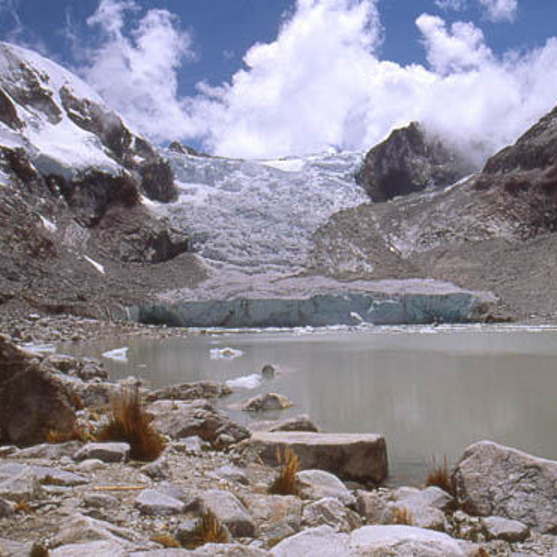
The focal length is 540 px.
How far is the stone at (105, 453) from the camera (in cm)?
389.3
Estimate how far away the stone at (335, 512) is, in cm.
317.4
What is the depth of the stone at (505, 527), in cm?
354.7
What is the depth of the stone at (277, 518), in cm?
313.3
